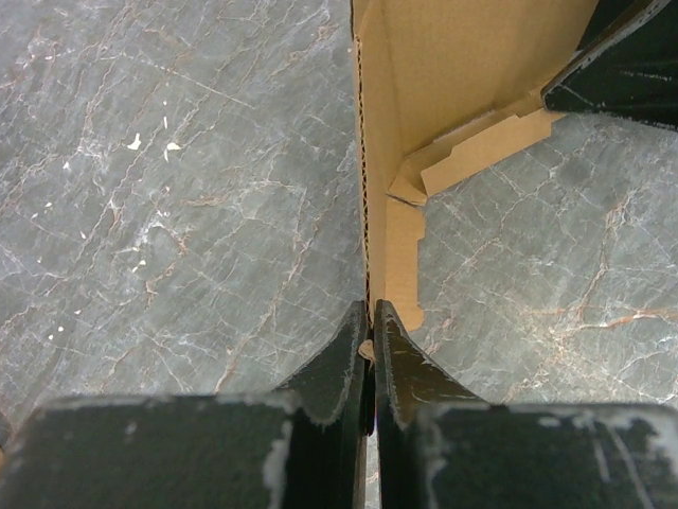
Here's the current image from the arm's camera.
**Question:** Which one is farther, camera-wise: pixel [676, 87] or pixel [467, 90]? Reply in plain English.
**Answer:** Probably pixel [467, 90].

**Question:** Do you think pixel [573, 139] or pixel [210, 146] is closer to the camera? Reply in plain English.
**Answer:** Pixel [573, 139] is nearer.

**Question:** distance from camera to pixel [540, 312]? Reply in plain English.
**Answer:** Maybe 230 mm.

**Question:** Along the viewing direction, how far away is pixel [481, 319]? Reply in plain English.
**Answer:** 235 mm from the camera.

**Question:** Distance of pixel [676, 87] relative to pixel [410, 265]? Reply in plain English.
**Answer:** Best guess: 141 mm.

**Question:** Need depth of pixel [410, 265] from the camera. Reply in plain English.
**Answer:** 245 mm.

